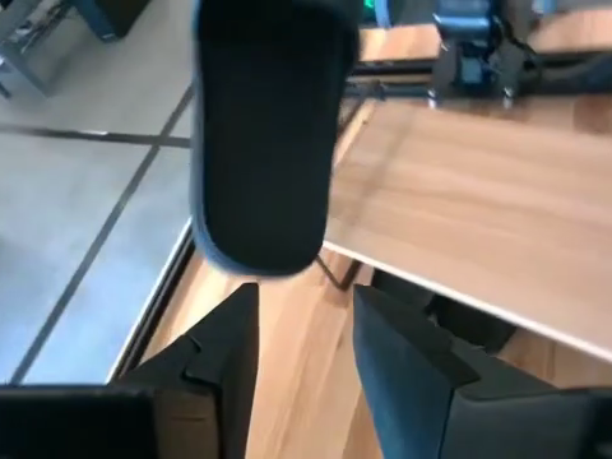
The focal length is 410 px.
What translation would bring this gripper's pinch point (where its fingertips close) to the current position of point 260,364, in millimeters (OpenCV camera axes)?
(-62, 157, 428)

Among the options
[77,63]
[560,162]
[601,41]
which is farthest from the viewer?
[77,63]

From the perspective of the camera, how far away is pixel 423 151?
44.8cm

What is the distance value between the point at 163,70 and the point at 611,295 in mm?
3000

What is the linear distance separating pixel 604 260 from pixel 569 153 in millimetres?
111

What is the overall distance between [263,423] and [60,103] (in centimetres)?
333.6

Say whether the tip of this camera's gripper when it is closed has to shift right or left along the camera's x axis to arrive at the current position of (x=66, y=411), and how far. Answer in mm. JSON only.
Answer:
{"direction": "left", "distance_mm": 21}

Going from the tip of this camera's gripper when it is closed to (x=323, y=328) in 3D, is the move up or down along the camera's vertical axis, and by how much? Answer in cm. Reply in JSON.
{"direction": "down", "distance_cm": 10.8}

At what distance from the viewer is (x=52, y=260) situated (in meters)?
2.152

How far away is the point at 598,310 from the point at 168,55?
314.1cm

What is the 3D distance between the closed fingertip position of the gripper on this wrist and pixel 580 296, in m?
0.310

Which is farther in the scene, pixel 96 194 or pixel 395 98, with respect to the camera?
pixel 96 194

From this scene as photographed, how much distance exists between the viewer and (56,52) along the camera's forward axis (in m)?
3.364

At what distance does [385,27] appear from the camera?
0.796 metres

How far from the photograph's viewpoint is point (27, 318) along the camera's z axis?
1991 mm

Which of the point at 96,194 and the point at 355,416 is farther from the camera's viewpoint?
the point at 96,194

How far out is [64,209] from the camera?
234.9cm

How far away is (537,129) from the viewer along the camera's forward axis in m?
0.423

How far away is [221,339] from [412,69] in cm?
72.5

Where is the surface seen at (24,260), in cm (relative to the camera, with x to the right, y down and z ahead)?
(-160.8, 17.8, 222.9)

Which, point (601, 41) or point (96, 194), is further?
point (96, 194)

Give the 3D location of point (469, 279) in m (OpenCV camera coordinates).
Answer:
(0.141, 0.044, 0.367)

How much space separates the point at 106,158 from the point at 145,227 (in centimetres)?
74.7

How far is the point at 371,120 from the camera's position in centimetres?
49.1

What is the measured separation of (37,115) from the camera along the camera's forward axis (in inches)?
118.86

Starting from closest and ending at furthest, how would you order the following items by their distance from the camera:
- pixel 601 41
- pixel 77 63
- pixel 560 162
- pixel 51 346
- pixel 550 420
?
pixel 550 420, pixel 560 162, pixel 601 41, pixel 51 346, pixel 77 63

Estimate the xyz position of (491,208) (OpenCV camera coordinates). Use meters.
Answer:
(0.170, -0.019, 0.394)
